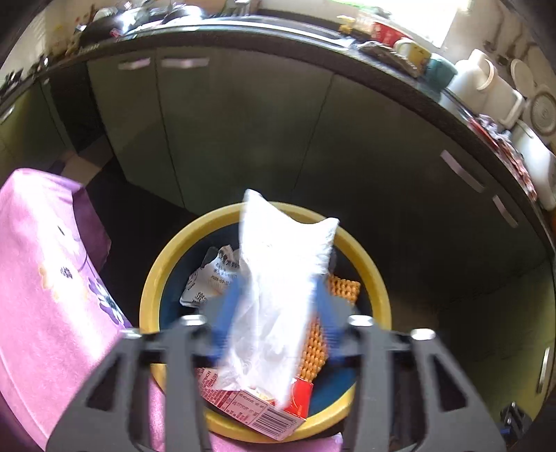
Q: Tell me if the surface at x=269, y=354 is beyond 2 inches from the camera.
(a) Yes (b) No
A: (a) Yes
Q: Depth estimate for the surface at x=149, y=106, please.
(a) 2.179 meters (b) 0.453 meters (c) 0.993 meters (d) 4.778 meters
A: (b) 0.453 meters
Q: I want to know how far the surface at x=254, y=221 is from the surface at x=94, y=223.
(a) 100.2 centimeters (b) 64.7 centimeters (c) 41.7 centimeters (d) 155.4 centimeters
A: (c) 41.7 centimeters
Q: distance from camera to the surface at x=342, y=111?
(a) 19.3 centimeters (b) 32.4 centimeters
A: (b) 32.4 centimeters
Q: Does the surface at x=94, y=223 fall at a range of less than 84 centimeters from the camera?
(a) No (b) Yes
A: (b) Yes
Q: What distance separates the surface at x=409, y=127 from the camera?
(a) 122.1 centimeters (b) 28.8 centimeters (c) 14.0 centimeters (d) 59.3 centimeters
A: (b) 28.8 centimeters
